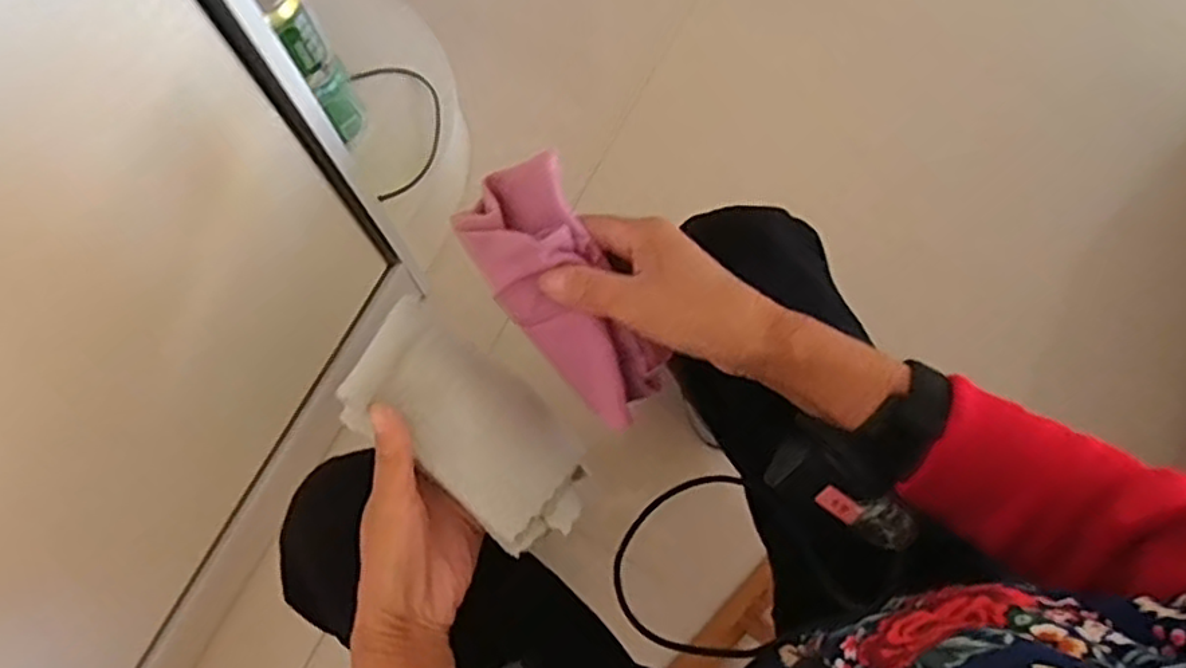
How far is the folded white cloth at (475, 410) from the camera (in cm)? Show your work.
Opposite edges: (365, 350), (578, 518)
True size: about 15.4 cm
Apparent size = sqrt((578 - 365)^2 + (518 - 350)^2) = 271 px
Focal length: about 790 px
Depth = focal length * true size / apparent size = 790 * 15.4 / 271 = 44.9 cm
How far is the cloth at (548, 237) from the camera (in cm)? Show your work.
Opposite edges: (488, 174), (628, 422)
True size: about 15.6 cm
Apparent size = sqrt((628 - 488)^2 + (422 - 174)^2) = 285 px
Depth = focal length * true size / apparent size = 790 * 15.6 / 285 = 43.2 cm
